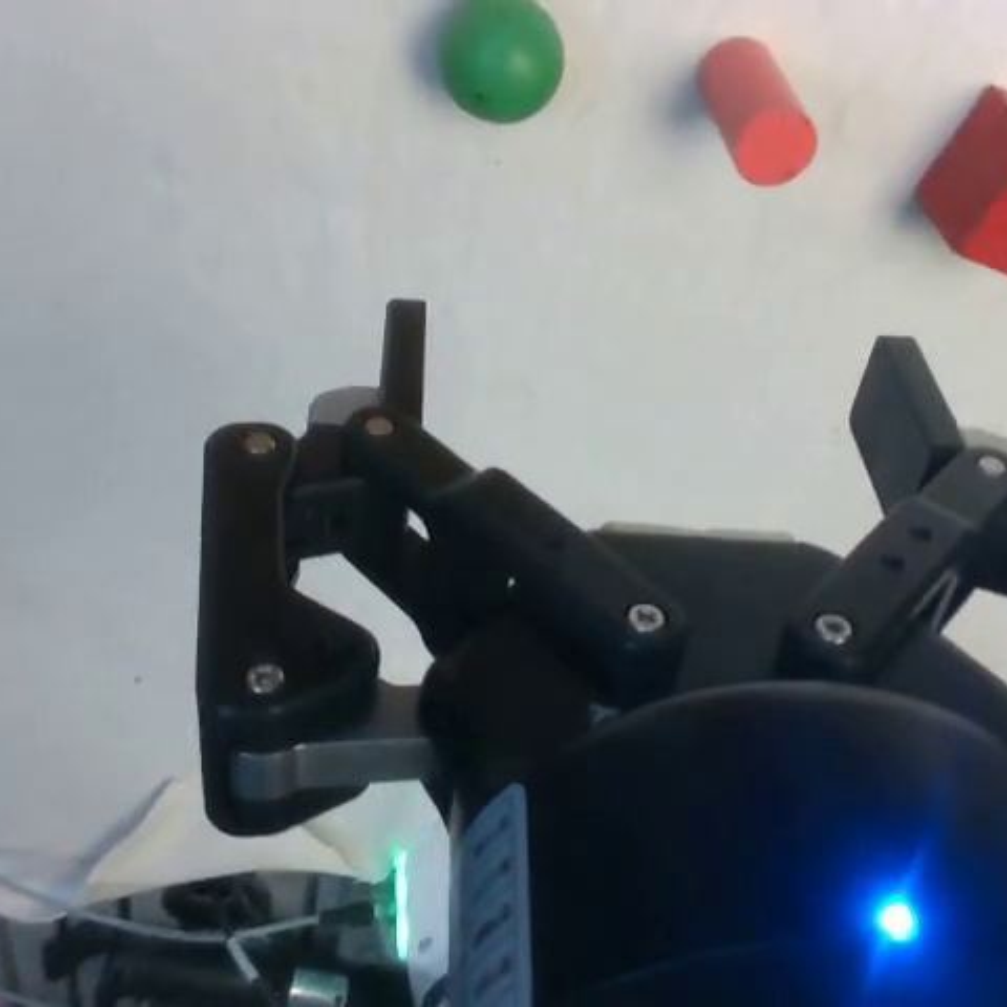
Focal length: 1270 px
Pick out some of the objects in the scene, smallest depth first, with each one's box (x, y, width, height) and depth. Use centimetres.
green ball: [438, 0, 126, 124]; 43.1 cm
red cylinder: [699, 38, 119, 149]; 43.4 cm

